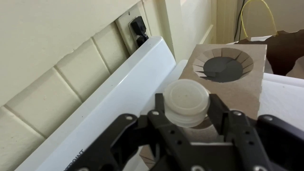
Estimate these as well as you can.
### Please identify which of the lid near <186, 100> and point <89, 36> is nearest the camera.
the lid near <186, 100>

### Next: depth of point <133, 48> minus depth of point <269, 79>.
approximately 0.082 m

### Is point <150, 27> out past 0.2 m from the camera? True or false?
true

### depth from camera for point <166, 109>
approximately 0.165 m

### what depth is point <118, 139> at
approximately 0.096 m

### depth of point <209, 22>
approximately 1.324 m

### Measure the straight-line distance from the lid near <186, 100> to point <209, 22>.
approximately 1.323 m

### Roughly how far is point <133, 48> from point <166, 109> in the actual scene?
approximately 0.264 m

